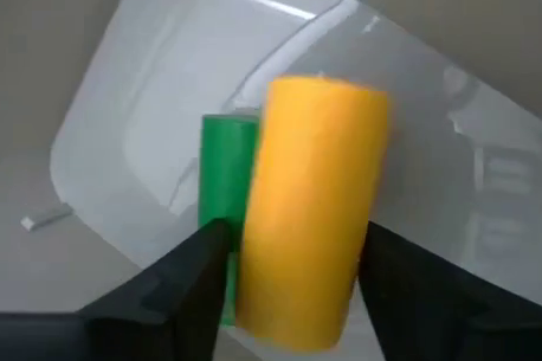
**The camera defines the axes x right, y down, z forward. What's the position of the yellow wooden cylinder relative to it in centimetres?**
(1.2, 0.7, 8.6)

